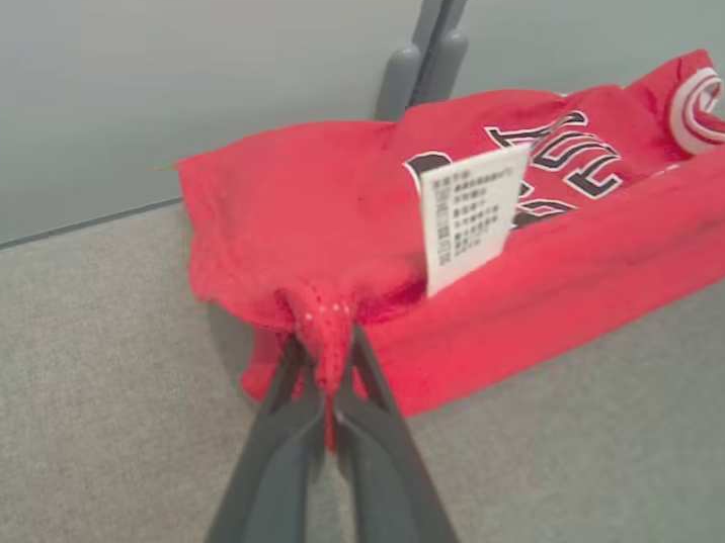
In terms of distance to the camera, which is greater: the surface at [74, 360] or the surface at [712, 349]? The surface at [712, 349]
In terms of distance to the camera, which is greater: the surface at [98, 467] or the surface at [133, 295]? The surface at [133, 295]
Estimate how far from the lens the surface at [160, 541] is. Approx. 18.6 centimetres
